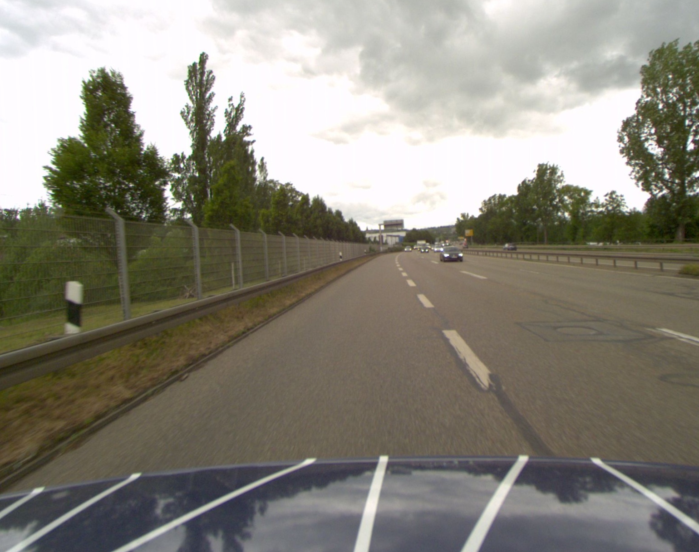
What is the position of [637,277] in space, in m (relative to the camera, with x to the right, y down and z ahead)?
(11.29, 0.07, 15.26)

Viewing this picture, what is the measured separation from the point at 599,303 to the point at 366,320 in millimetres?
5638

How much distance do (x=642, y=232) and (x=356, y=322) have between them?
69.5m

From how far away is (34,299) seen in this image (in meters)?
5.35

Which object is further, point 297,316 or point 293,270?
point 293,270

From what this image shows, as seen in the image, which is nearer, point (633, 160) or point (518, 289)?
point (518, 289)

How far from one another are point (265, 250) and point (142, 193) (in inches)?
169

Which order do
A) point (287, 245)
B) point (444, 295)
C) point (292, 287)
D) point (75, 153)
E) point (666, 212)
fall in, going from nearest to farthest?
point (75, 153) < point (444, 295) < point (292, 287) < point (287, 245) < point (666, 212)

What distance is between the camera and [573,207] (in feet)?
239

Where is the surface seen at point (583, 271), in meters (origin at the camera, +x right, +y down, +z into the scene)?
(11.16, -0.23, 18.71)

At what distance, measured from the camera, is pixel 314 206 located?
35182 mm

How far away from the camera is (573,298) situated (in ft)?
34.5

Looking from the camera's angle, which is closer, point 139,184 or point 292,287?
point 139,184

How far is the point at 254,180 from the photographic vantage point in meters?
52.4

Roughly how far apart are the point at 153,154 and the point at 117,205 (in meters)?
1.95

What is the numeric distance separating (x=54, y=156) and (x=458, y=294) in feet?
37.8

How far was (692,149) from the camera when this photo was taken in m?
41.0

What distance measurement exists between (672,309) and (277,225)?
21791mm

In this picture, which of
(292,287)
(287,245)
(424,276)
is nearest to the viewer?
(292,287)

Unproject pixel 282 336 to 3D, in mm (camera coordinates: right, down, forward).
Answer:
(-1283, 1176, 8395)

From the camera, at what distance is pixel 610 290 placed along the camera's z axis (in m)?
11.7

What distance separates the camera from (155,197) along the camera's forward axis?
1135 centimetres

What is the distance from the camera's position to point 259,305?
11424mm
